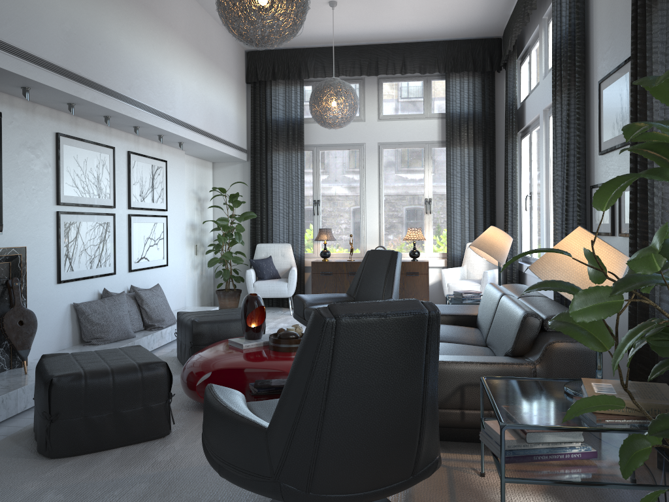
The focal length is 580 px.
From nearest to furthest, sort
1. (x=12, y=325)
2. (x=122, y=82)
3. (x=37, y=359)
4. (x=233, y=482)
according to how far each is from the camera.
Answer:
(x=233, y=482) → (x=12, y=325) → (x=37, y=359) → (x=122, y=82)

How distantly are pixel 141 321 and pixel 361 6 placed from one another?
380 centimetres

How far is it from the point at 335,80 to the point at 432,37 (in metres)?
1.90

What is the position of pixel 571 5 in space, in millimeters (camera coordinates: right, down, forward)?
(1643, -1537, 4005)

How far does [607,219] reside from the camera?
3500 mm

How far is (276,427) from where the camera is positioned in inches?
65.6

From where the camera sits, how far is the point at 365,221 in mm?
7368

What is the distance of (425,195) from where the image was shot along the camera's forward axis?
7.25 metres

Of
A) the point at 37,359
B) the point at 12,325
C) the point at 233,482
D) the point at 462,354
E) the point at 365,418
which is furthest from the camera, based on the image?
the point at 37,359

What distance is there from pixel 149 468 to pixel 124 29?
3.26m

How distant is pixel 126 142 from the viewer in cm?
517

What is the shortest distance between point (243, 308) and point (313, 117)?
280cm

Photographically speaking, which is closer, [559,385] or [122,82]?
[559,385]

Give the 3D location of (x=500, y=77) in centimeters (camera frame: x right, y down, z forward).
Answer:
(205, -185, 712)

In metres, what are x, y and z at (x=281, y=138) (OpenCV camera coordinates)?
(-0.68, -1.14, 7.37)

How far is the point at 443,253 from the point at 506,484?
16.5 feet

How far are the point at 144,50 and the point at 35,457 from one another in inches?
127

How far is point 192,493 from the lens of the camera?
7.29 feet

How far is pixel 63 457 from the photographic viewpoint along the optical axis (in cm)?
260

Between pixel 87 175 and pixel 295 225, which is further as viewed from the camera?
pixel 295 225

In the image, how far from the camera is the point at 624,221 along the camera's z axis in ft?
10.6

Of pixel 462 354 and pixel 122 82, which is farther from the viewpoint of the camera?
pixel 122 82

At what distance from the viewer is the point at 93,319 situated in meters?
4.36
